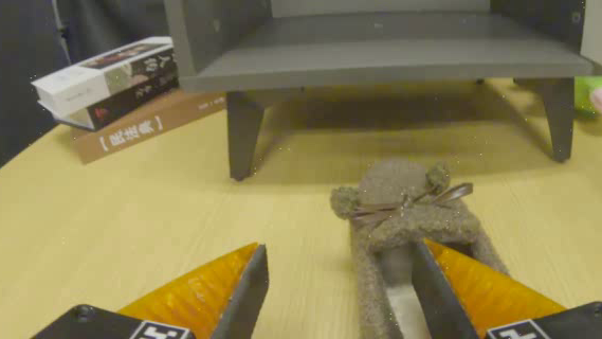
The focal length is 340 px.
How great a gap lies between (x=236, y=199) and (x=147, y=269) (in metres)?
0.120

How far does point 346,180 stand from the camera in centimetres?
33.3

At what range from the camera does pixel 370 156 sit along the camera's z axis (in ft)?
1.191

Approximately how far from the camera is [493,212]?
0.839 feet

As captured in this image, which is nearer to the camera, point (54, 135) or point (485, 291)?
point (485, 291)

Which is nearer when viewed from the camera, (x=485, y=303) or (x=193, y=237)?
(x=485, y=303)

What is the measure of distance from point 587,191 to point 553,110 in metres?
0.101

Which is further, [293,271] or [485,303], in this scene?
[293,271]

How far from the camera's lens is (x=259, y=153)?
398mm

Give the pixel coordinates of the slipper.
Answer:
(399,259)

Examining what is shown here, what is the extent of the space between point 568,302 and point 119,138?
549 millimetres

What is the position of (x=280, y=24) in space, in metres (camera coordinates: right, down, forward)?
(-0.032, -0.228, 0.434)

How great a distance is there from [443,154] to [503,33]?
0.170 metres

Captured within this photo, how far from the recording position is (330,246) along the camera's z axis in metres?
0.265

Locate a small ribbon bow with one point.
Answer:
[408, 206]

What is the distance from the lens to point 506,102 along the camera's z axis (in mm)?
416

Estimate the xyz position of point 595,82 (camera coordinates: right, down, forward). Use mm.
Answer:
(338, -97, 269)

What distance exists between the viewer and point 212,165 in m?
0.393

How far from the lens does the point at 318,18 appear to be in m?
0.451

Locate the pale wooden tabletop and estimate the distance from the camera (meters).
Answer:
(92, 226), 0.309 meters
